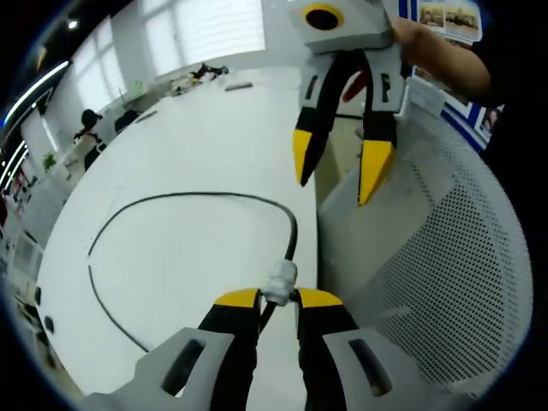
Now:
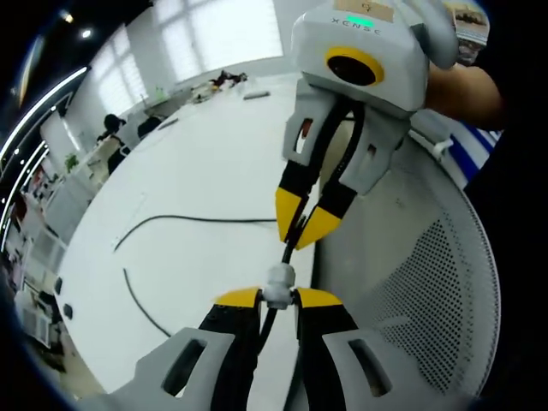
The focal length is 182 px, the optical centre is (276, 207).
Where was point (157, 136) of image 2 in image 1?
[135, 127]
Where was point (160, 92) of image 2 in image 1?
[139, 86]
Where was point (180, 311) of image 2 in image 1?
[164, 318]
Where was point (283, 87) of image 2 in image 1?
[266, 79]
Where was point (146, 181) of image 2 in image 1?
[122, 173]
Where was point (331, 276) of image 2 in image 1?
[337, 266]
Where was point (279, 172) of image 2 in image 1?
[268, 158]
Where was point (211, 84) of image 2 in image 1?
[191, 76]
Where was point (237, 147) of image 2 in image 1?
[220, 134]
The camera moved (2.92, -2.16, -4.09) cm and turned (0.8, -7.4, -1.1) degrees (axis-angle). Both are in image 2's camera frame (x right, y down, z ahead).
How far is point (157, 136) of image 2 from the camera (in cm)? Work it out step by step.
Same point in image 1: (135, 127)
Lens distortion: too large to triangulate
Depth by eye ≈ 89.2 cm
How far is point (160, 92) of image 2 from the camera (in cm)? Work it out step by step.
Same point in image 1: (139, 86)
Lens distortion: too large to triangulate
Depth by eye ≈ 176.1 cm
